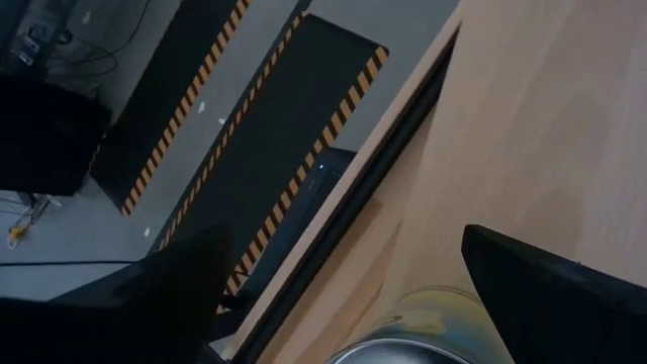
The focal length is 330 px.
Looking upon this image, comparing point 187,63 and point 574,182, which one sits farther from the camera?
point 187,63

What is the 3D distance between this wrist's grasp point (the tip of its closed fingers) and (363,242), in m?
0.240

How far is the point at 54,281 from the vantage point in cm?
204.3

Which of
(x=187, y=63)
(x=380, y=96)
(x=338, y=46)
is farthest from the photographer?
(x=187, y=63)

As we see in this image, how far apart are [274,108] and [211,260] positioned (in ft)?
4.794

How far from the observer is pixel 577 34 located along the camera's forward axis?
0.528 feet

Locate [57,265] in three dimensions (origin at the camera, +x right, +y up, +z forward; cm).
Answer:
(-170.8, -51.1, 206.0)

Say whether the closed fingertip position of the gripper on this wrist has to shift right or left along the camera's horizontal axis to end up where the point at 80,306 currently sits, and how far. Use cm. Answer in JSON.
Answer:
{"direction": "left", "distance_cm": 5.2}

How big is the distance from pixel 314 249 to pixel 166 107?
1809 millimetres

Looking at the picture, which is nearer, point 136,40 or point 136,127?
point 136,127

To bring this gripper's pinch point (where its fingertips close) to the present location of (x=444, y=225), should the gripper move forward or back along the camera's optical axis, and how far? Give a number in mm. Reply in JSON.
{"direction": "forward", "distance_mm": 64}

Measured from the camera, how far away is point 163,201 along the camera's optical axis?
1.721 m

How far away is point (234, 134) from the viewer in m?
1.568

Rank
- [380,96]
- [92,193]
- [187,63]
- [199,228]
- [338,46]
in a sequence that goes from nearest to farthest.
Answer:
[380,96], [338,46], [199,228], [187,63], [92,193]

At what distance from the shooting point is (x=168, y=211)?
1.694 meters

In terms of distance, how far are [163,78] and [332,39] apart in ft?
3.581

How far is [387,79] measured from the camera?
4.235 feet

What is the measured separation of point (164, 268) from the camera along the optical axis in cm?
7.1

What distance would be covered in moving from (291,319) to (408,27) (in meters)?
1.256

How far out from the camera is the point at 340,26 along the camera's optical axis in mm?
1419

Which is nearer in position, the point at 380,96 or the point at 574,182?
the point at 574,182

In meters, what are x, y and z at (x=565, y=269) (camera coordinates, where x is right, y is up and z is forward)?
(0.055, -0.019, 0.074)

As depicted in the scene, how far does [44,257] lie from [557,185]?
2.845m

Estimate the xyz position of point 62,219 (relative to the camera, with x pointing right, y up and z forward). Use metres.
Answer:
(-1.729, -0.229, 2.126)

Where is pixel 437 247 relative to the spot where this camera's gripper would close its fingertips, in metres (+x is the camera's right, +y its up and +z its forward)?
(0.049, -0.014, 0.063)

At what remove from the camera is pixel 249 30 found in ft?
5.467

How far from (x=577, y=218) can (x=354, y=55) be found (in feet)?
4.343
